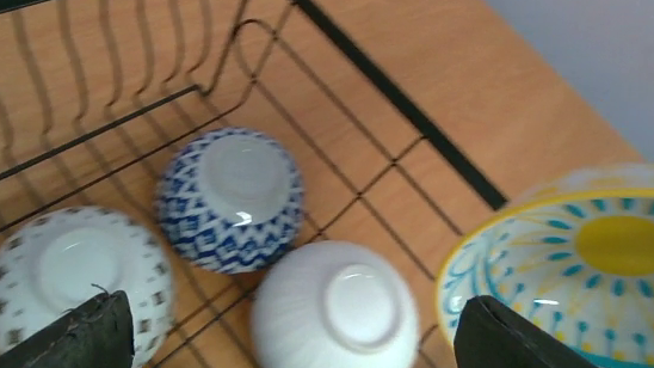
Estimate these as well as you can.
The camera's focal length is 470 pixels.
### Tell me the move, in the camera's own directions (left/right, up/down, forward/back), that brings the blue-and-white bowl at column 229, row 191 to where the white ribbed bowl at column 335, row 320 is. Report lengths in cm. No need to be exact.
right: 7 cm / down: 8 cm / back: 3 cm

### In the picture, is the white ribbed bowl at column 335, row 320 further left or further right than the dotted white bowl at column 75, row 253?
right

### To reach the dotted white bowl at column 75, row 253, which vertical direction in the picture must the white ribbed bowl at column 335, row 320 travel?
up

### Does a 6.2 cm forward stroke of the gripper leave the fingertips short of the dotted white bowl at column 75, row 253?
yes

